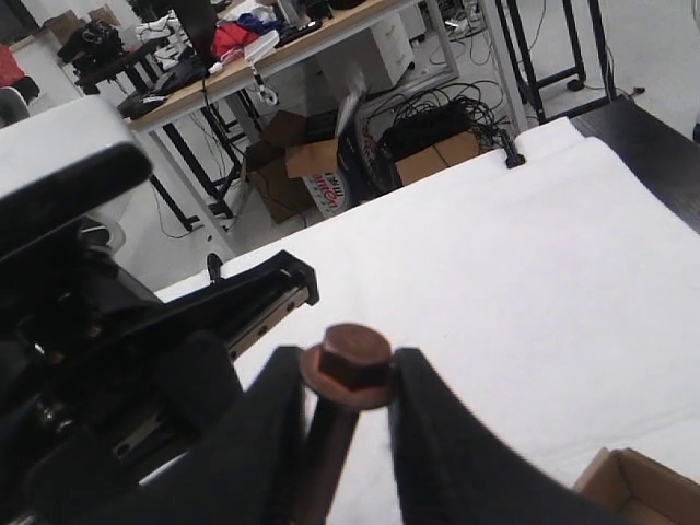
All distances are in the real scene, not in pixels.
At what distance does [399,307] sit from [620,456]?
0.828 feet

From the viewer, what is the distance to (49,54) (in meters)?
3.747

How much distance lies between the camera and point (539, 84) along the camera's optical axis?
7.572 ft

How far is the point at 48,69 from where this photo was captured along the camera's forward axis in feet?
11.830

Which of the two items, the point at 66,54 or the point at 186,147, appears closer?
the point at 66,54

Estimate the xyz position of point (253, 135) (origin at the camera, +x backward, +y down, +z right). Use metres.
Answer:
(-3.228, -0.620, -0.587)

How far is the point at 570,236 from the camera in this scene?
50.0cm

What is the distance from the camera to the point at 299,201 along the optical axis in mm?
2356

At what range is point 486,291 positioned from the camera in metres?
0.491

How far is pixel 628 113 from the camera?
0.620 m

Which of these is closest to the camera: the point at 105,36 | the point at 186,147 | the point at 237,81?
the point at 237,81

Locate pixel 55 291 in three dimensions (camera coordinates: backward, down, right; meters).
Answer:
(-0.172, 0.017, -0.094)

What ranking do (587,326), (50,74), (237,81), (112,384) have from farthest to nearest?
(50,74), (237,81), (587,326), (112,384)

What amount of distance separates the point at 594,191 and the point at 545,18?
2817mm

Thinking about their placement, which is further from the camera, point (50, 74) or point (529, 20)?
point (50, 74)

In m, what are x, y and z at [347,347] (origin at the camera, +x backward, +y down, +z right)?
(-0.104, 0.021, -0.001)

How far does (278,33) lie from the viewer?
5.779 ft

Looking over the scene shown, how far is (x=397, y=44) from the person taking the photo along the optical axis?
320.5 cm

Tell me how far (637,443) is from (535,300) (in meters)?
0.144

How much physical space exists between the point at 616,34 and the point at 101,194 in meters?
2.834

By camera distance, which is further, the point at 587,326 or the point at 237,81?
the point at 237,81

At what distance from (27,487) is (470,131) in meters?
1.912

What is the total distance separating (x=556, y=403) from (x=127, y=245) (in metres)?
2.885
